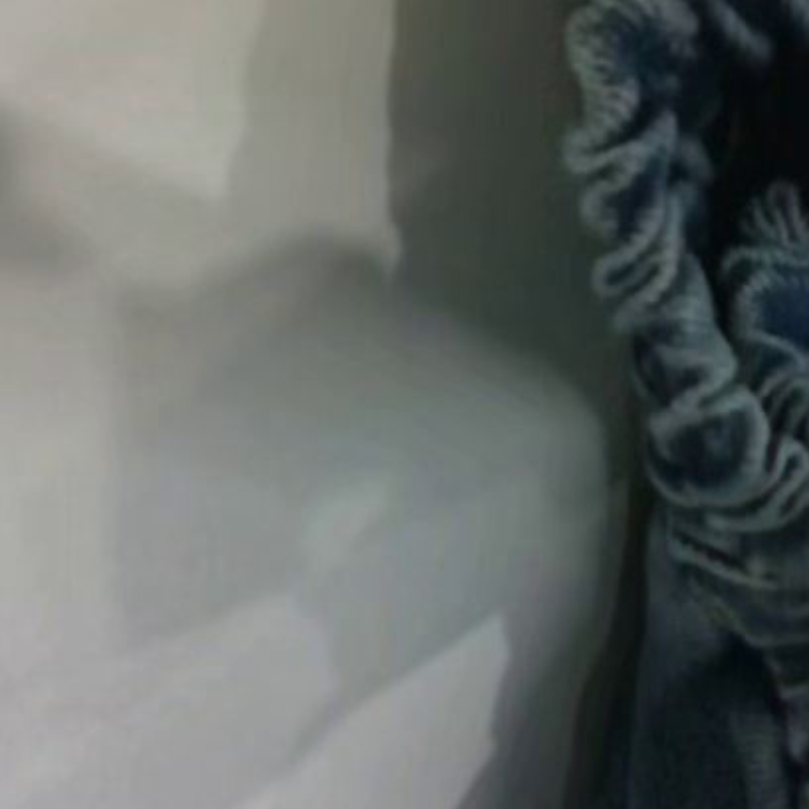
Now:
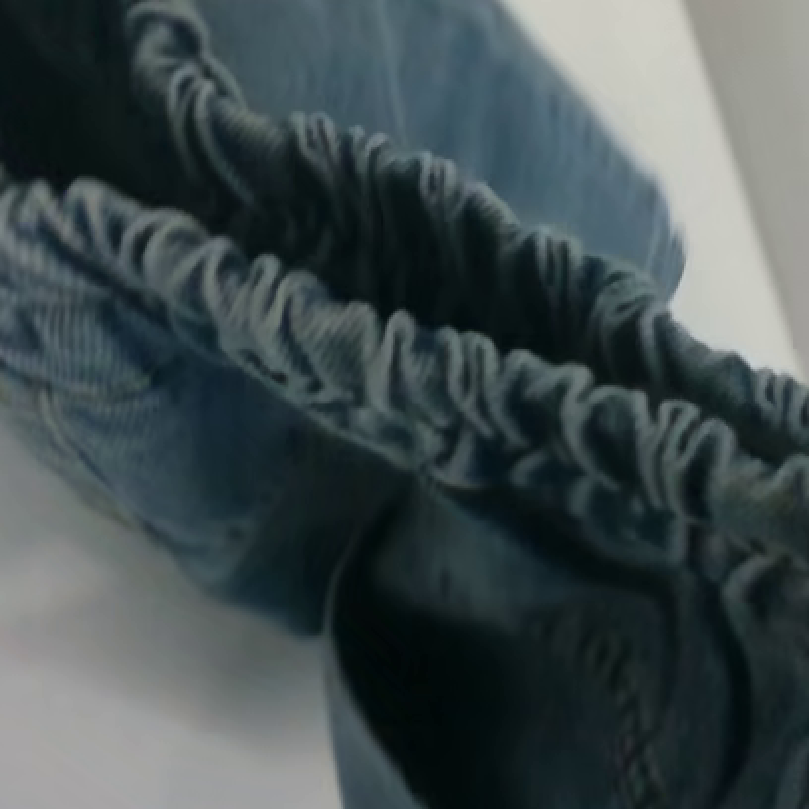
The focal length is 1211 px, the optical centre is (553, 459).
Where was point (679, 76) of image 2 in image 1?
out of view
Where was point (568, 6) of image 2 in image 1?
out of view
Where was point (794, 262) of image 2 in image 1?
out of view
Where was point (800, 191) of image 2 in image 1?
out of view
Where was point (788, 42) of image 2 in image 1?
out of view
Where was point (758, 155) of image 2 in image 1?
out of view
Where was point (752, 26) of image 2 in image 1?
out of view
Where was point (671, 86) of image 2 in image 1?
out of view
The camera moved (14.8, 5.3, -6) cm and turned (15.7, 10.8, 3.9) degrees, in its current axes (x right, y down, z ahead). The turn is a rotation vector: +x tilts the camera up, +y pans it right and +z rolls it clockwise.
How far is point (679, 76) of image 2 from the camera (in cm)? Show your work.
Same point in image 1: out of view, so can't triangulate
Depth ~ 59.9 cm
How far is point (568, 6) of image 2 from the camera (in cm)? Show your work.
Same point in image 1: out of view, so can't triangulate
Depth ~ 49.4 cm
